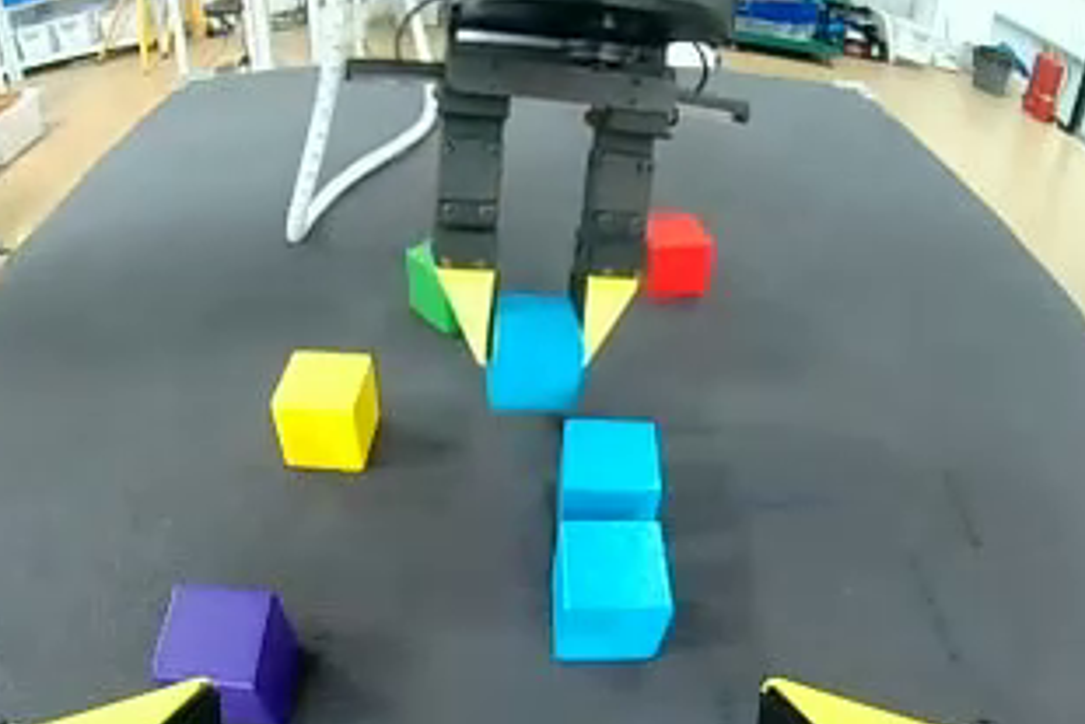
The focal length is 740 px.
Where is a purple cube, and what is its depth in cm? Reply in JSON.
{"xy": [225, 634], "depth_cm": 18.0}
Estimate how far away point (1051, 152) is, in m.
2.865
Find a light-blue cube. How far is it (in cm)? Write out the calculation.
Location: (614, 582)
Edge pixels: (614, 522), (614, 659)
Apparent size = 659 − 522 = 137 px
Real size ≈ 4.0 cm
Depth = focal length × real size ÷ apparent size = 740 × 4.0 ÷ 137 = 21.6 cm
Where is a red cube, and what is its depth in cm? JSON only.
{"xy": [677, 239], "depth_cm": 33.2}
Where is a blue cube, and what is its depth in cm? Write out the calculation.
Location: (537, 362)
Edge pixels: (535, 295), (535, 410)
Apparent size = 410 − 295 = 115 px
Real size ≈ 4.1 cm
Depth = focal length × real size ÷ apparent size = 740 × 4.1 ÷ 115 = 26.4 cm
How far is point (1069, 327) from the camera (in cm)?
35.1
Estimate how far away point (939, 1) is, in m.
3.592
